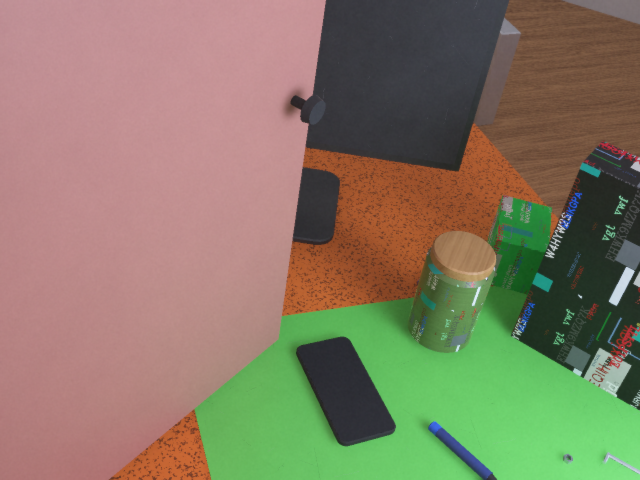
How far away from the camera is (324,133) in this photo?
113.3 centimetres

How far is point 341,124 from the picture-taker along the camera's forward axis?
3.678ft

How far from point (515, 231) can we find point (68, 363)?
647 millimetres

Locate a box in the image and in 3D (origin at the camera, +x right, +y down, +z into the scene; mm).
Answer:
(519, 242), at (265, 3, 1095)

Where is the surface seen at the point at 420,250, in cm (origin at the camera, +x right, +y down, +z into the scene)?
(14.4, 1.5, 118.2)

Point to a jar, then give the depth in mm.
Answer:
[451,291], 962 mm

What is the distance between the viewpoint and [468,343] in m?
1.05

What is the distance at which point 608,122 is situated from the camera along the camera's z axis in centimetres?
289.0

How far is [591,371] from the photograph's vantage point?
102.1cm

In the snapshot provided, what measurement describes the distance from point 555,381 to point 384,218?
351mm

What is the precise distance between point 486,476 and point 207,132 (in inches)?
19.32

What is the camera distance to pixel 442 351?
40.45 inches

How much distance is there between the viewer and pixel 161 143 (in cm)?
63.9

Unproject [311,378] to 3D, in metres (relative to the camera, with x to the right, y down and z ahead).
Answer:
(-0.010, 0.163, 0.969)

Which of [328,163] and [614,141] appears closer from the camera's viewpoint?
[328,163]

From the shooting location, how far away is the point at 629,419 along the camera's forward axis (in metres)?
0.99

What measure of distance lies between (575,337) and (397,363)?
221 mm

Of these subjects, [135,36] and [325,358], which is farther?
[325,358]
